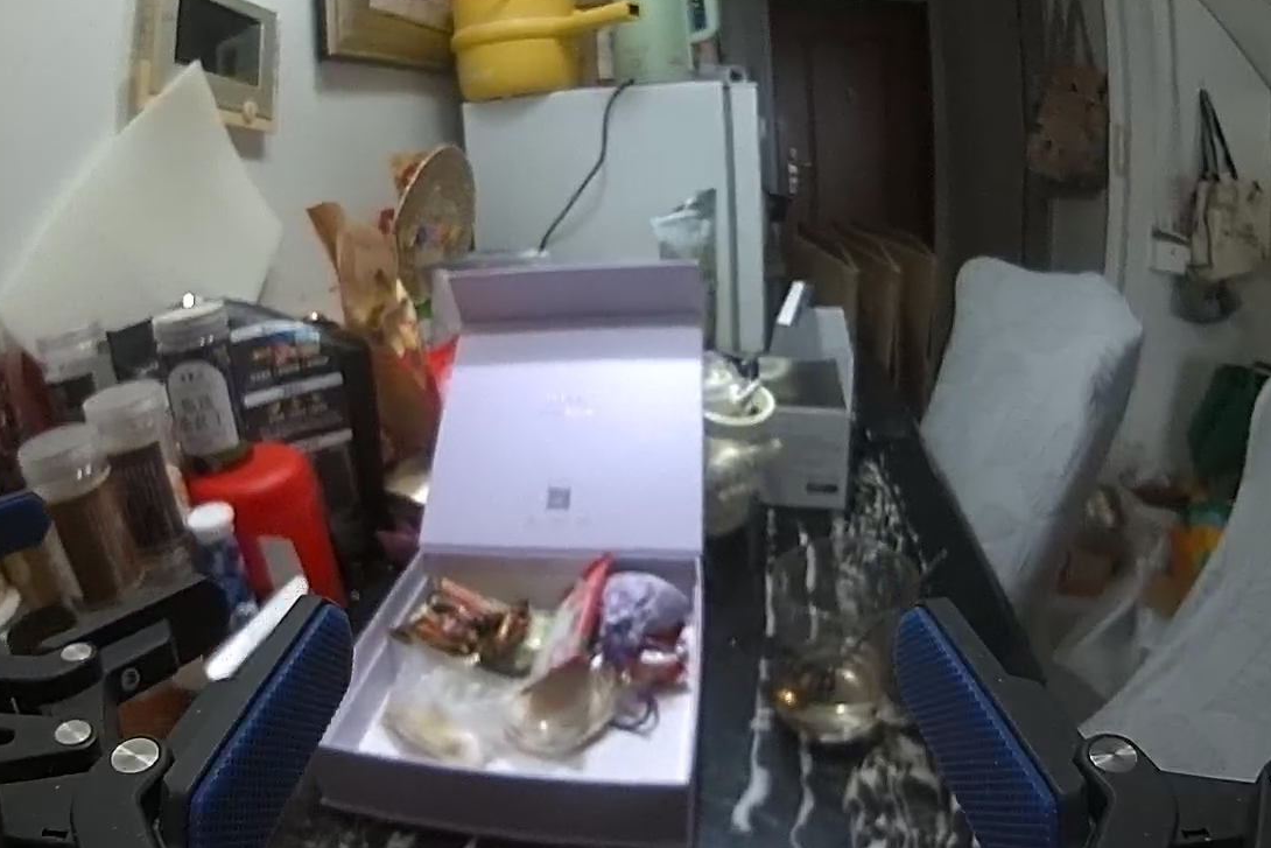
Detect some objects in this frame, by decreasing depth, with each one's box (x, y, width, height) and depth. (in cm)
1. white refrigerator: [463, 79, 303, 276], 114.2 cm
2. white covered chair: [921, 258, 222, 354], 75.7 cm
3. red plastic container: [187, 442, 158, 162], 46.3 cm
4. clear spice jar: [152, 301, 98, 171], 43.3 cm
5. red snack packet: [534, 554, 79, 125], 42.4 cm
6. clear spice jar: [35, 323, 76, 102], 40.5 cm
7. clear glass bowl: [767, 539, 153, 205], 38.5 cm
8. clear spice jar: [84, 380, 104, 194], 37.5 cm
9. clear spice jar: [19, 425, 124, 180], 32.5 cm

